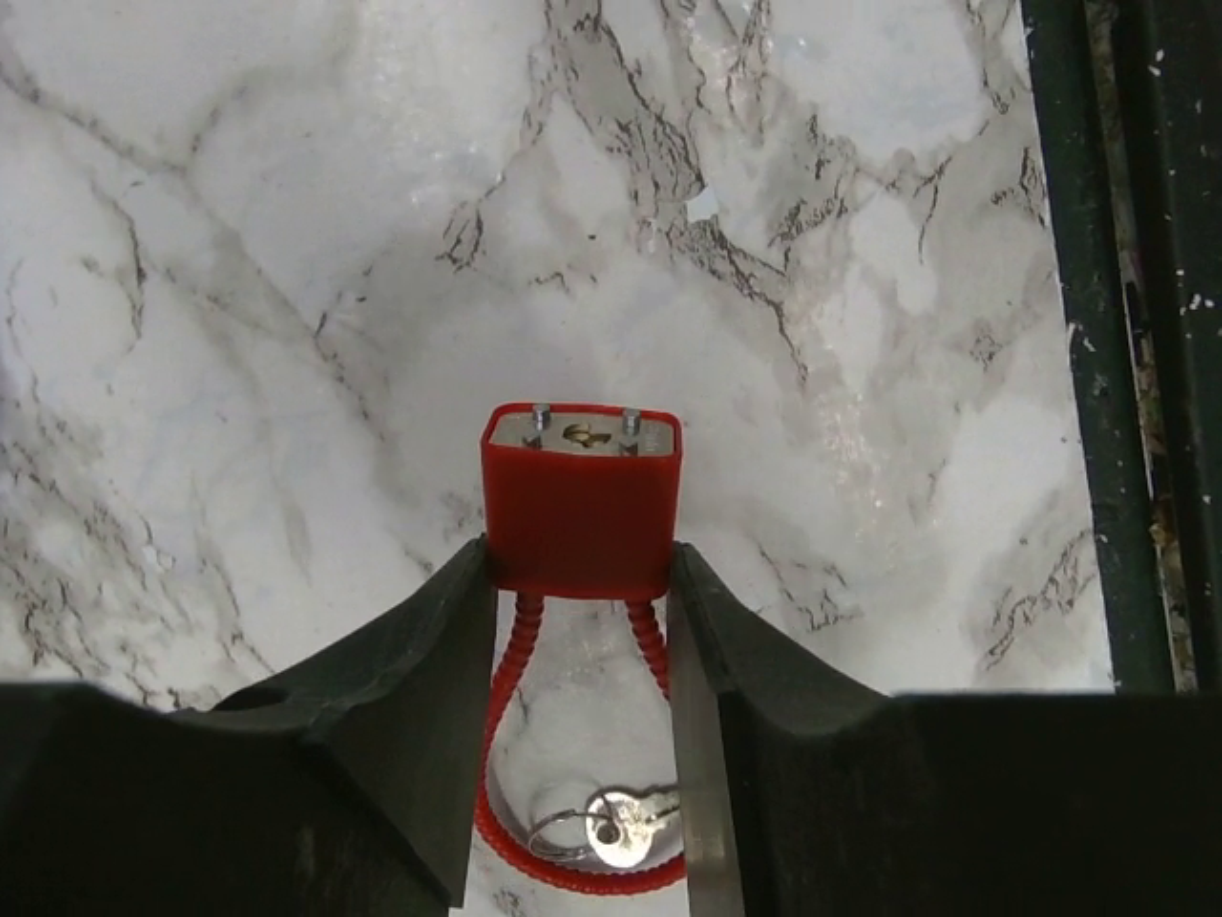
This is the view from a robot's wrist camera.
Query: The red lock located at (579, 476) width?
Result: 32 millimeters
Query: Give the depth of the keyhole located at (579, 434) relative to the camera.
Result: 126 millimeters
